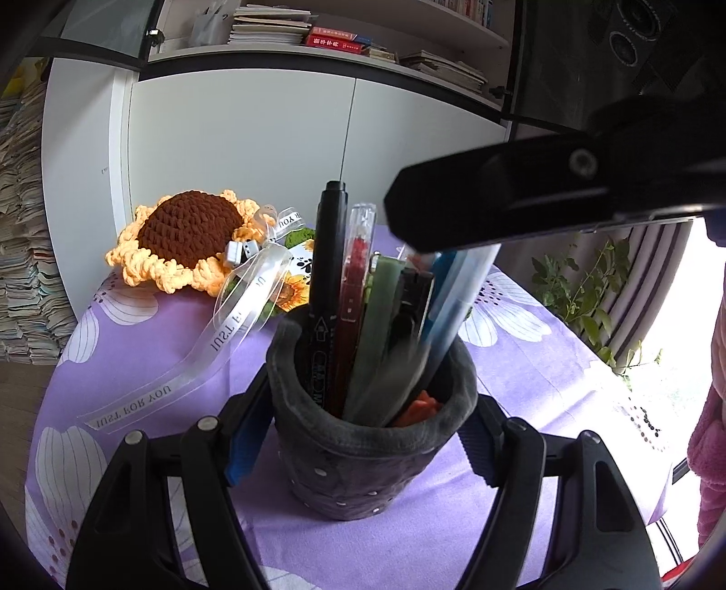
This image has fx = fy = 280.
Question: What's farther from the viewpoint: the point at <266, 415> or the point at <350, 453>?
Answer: The point at <266, 415>

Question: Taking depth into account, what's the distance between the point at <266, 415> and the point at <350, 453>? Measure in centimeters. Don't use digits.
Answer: Four centimetres

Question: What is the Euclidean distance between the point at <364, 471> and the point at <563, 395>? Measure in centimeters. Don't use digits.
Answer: Twenty-four centimetres

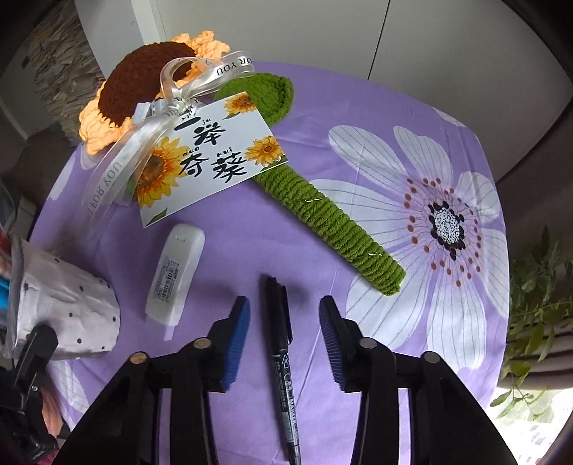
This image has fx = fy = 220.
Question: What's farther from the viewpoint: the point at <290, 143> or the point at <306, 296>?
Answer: The point at <290, 143>

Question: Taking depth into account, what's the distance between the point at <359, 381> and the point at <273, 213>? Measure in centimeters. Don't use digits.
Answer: Twelve centimetres

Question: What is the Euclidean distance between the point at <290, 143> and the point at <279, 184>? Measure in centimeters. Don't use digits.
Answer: Six centimetres

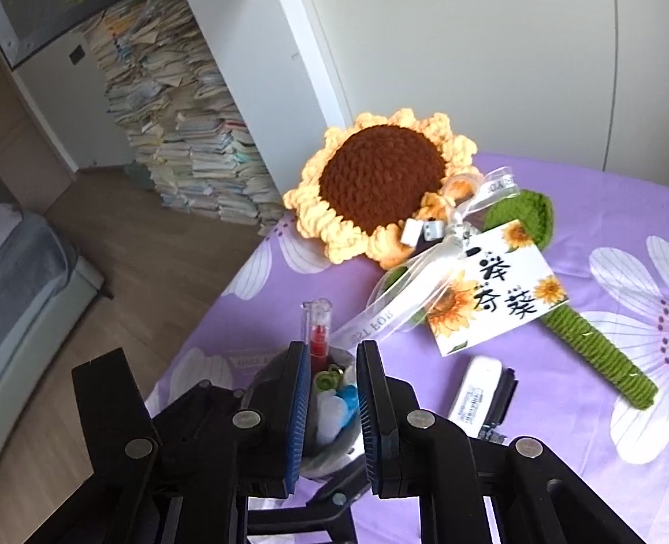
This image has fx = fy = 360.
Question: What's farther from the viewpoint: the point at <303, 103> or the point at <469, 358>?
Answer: The point at <303, 103>

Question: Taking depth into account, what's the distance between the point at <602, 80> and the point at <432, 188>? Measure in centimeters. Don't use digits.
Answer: Forty centimetres

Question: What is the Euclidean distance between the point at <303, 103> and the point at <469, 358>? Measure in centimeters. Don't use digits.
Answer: Fifty-nine centimetres

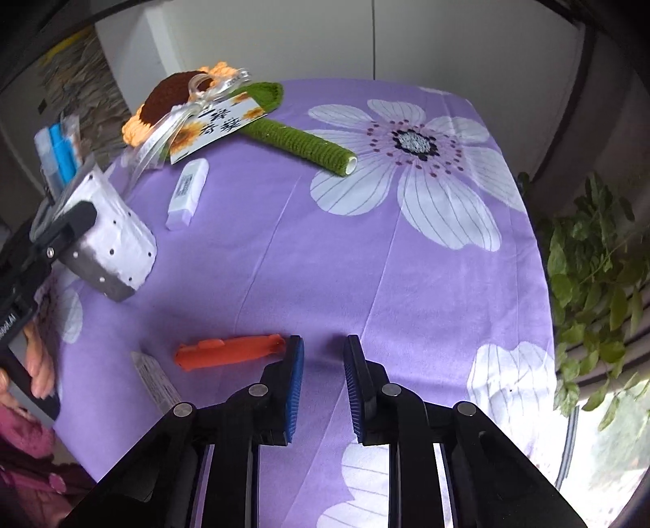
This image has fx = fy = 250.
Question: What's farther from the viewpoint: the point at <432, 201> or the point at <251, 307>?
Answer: The point at <432, 201>

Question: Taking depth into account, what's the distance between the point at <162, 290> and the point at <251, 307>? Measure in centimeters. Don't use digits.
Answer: Eight centimetres

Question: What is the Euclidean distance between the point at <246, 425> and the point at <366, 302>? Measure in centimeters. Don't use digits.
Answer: Ten centimetres

